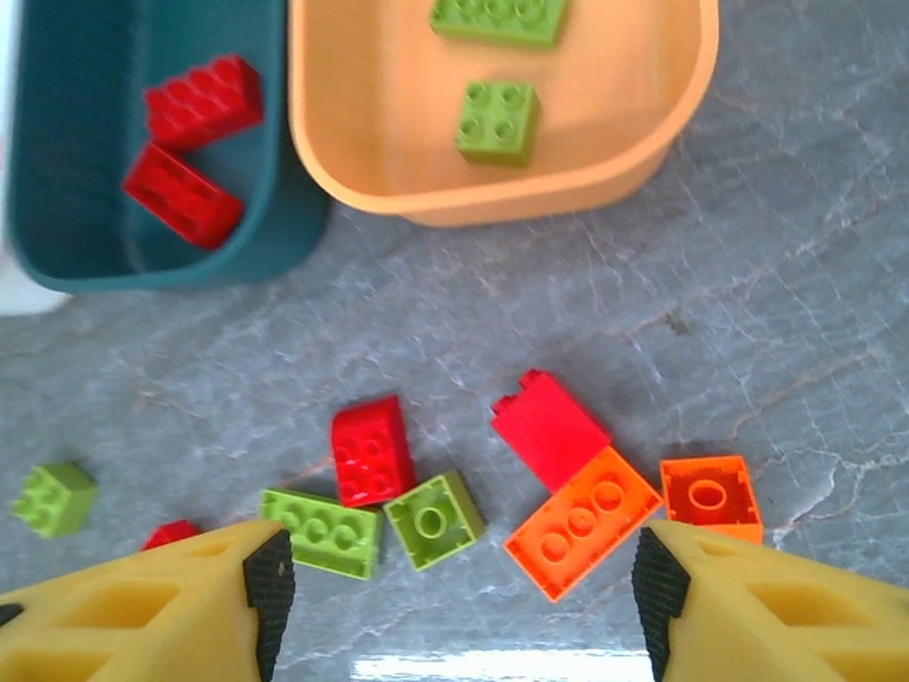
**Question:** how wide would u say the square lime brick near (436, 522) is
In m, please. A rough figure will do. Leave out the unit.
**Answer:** 0.04

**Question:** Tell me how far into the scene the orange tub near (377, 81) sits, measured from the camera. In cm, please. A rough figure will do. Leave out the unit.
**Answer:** 28

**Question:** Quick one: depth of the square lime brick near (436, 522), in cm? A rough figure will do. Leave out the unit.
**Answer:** 25

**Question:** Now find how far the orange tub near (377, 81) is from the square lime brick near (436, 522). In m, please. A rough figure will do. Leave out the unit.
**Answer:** 0.22

